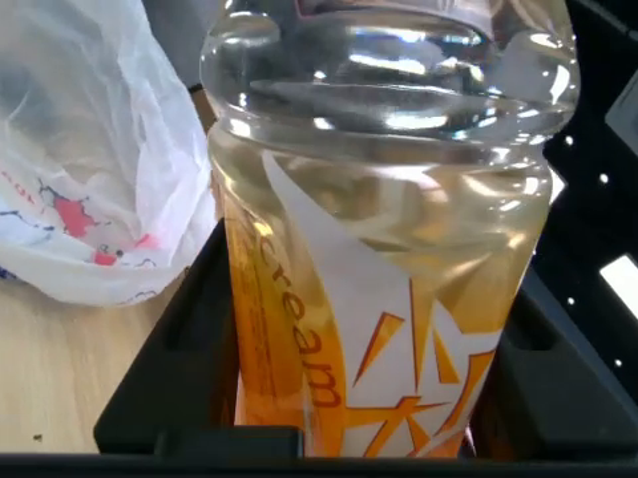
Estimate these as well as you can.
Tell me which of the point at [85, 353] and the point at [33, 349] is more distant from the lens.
point at [85, 353]
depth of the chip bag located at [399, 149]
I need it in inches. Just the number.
Can't see any chip bag
